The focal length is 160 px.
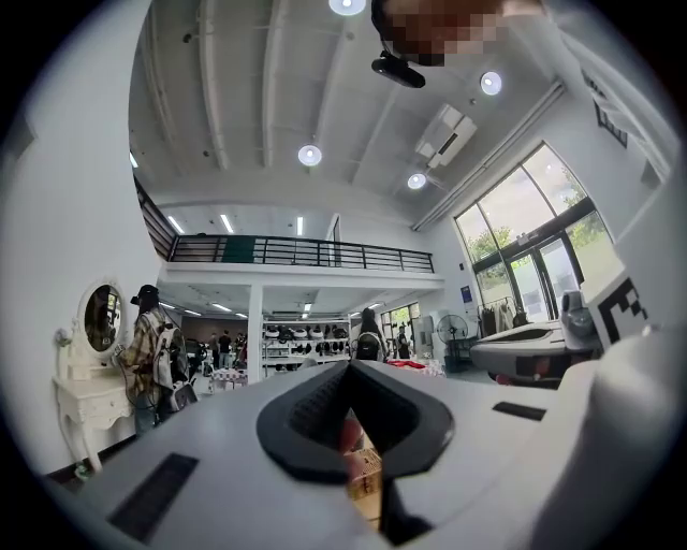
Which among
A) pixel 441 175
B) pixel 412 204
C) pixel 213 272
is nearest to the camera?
pixel 213 272

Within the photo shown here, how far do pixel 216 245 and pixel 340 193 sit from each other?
3669 mm

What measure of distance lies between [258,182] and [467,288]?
644.3cm

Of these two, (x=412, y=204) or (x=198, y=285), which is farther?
(x=412, y=204)

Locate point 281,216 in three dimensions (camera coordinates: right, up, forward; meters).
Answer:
(-1.955, 1.789, 4.629)

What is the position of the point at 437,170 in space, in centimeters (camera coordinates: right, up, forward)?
(261.6, 297.6, 378.1)

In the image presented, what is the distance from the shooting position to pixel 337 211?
4534mm

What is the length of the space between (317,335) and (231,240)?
2.986 meters

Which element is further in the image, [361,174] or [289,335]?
[361,174]

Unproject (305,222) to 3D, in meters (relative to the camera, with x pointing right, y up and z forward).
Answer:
(-1.294, 1.672, 5.014)

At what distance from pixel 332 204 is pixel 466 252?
13.515 feet

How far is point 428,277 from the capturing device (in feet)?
14.665

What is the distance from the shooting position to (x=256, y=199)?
3.802 meters

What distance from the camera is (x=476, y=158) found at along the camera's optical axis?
290.0 cm

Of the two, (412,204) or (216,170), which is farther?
(412,204)

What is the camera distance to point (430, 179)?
382.2cm

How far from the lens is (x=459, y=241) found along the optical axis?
407.3 centimetres

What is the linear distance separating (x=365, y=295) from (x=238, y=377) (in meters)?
3.689

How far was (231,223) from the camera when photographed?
14.585 ft

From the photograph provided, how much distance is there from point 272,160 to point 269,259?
9.231ft

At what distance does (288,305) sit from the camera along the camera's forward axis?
4930mm

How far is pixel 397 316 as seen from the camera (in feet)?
19.684

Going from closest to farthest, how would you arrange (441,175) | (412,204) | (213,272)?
(213,272)
(441,175)
(412,204)
